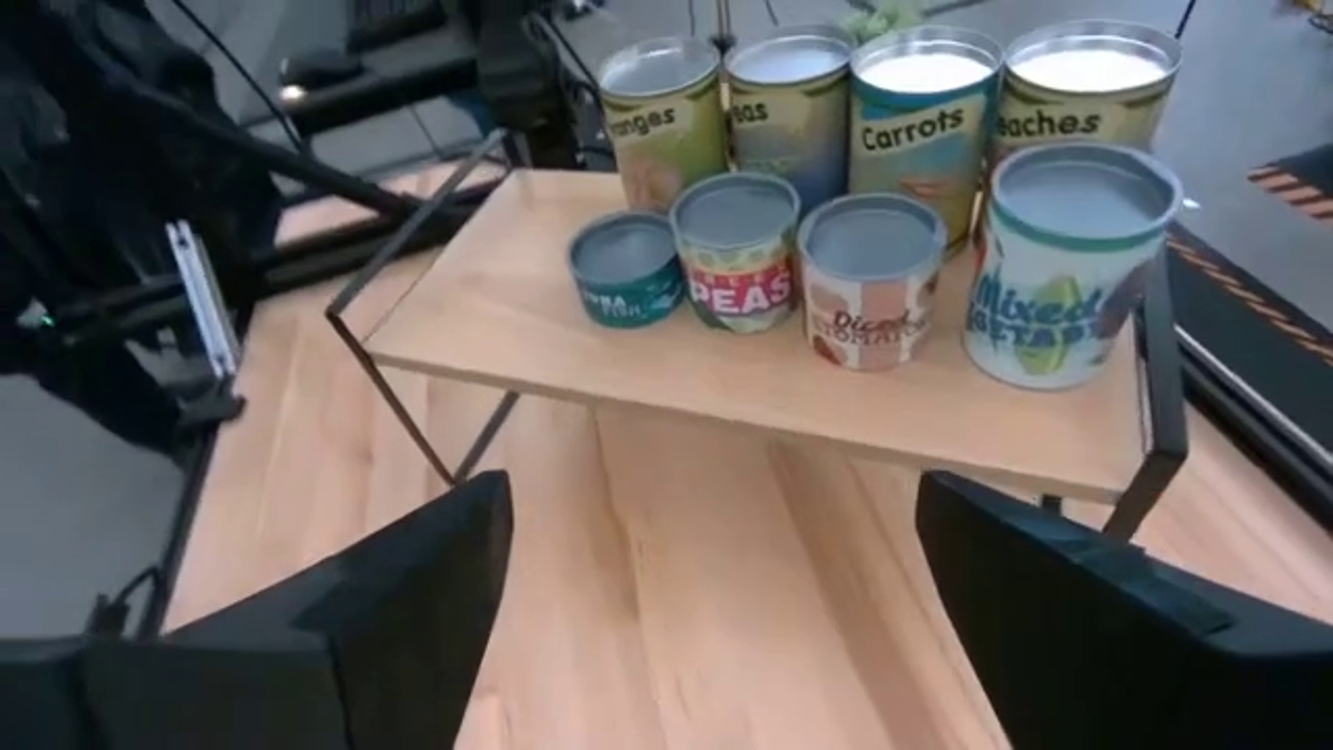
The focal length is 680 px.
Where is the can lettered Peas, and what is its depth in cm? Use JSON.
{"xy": [734, 246], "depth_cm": 31.1}
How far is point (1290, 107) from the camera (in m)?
2.002
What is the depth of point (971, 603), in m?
0.092
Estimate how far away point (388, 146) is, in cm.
97.7
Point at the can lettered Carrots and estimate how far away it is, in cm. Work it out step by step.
Location: (915, 136)
Edges: (851, 124), (985, 143)
Size in the image = sqrt((985 - 851)**2 + (143 - 124)**2) = 135 px
True size ~ 6.3 cm
Distance = focal length * true size / size in the image = 680 * 6.3 / 135 = 31.7 cm
